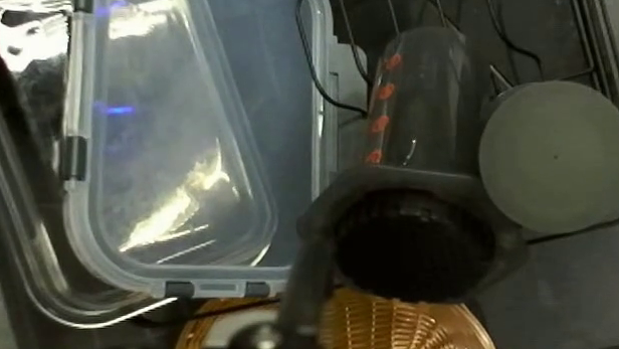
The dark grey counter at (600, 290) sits 44.5 cm from the camera.
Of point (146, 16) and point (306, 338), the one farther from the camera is point (146, 16).
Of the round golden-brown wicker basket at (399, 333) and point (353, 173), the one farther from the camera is the round golden-brown wicker basket at (399, 333).
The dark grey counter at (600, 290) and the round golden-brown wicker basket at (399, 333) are 13.2 cm apart.
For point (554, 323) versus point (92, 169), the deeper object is point (554, 323).
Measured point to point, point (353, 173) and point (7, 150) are 20.6 cm apart.
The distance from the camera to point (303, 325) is 12.7 cm.
